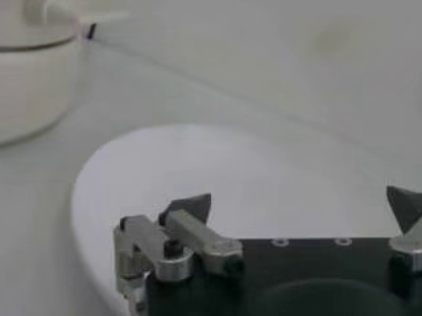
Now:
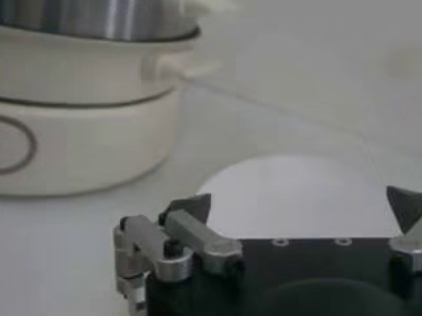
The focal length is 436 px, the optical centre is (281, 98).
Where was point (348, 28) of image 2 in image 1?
[278, 0]
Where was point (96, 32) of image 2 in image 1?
out of view
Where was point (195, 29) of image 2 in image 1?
out of view
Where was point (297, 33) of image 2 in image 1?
[224, 0]
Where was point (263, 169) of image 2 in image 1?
[172, 137]
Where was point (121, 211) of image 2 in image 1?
out of view
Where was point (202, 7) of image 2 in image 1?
out of view
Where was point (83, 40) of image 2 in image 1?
out of view
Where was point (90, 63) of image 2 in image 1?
out of view
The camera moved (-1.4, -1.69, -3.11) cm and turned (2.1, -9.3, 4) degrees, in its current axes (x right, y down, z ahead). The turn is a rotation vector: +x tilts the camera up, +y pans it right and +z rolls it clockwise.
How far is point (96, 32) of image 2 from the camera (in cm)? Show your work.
Same point in image 1: out of view, so can't triangulate
Estimated depth ~ 33.2 cm
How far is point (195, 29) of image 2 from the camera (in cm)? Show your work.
Same point in image 1: out of view, so can't triangulate
Estimated depth ~ 45.2 cm
